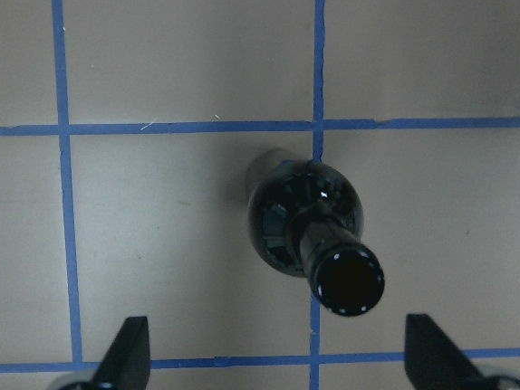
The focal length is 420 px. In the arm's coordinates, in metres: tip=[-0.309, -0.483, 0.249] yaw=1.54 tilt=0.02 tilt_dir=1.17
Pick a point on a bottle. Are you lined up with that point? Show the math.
Bottle: at (304, 208)
Where the gripper would land: (258, 251)
Error right in the picture ≈ 0.024 m
Error up in the picture ≈ 0.031 m
Picture right, in the arm's axes = (cos(yaw), sin(yaw)) = (cos(1.54), sin(1.54)) = (0.031, 1.000)
Picture up, in the arm's axes = (-sin(yaw), cos(yaw)) = (-1.000, 0.031)
Move = error right · picture right + error up · picture up = 0.024 · (0.031, 1.000) + 0.031 · (-1.000, 0.031) = (-0.030, 0.025) m
Goal = tip + move = (-0.309, -0.483) + (-0.030, 0.025) = (-0.339, -0.458) m
Length of the move = √((-0.030)² + 0.025²) = 0.039 m
Lined up (within 0.02 m)? 0.039 ≥ 0.02, so no
